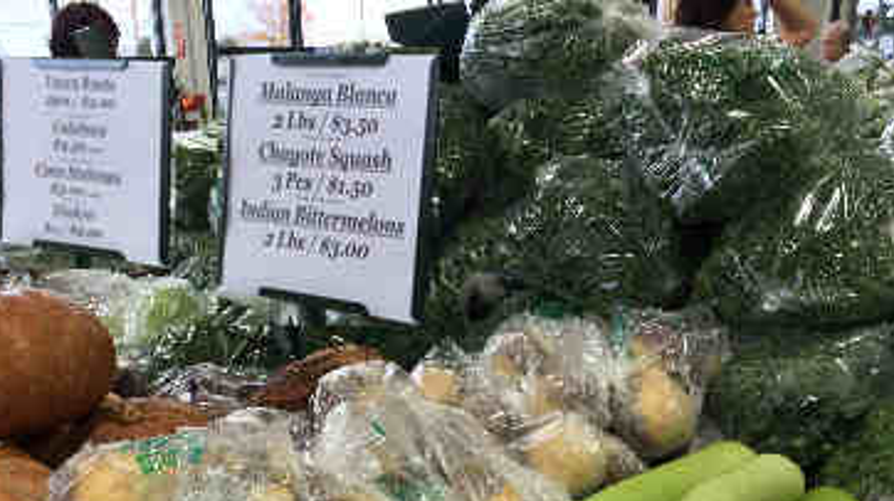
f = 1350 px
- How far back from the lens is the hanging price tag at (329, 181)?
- 151cm
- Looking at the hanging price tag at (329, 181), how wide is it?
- 22cm
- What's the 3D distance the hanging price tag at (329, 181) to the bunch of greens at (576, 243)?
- 29cm
